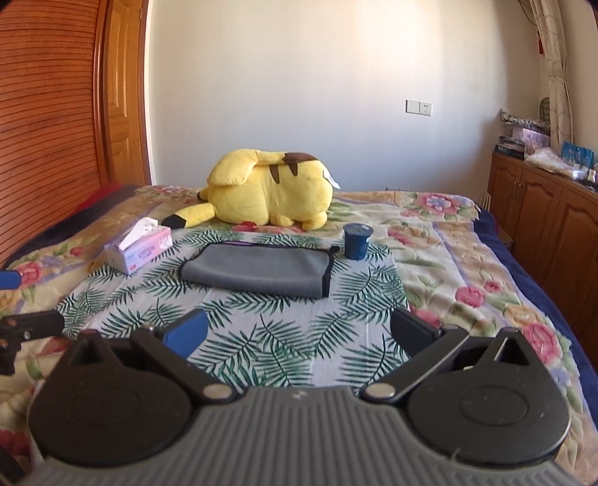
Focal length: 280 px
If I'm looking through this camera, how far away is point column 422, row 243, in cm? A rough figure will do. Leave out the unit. 72
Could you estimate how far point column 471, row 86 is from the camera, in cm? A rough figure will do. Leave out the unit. 130
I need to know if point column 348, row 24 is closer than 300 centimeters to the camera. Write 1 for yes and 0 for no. 1
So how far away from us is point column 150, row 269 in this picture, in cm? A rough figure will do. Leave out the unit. 53
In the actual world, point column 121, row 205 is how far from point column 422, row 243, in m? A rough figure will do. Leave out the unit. 1.00
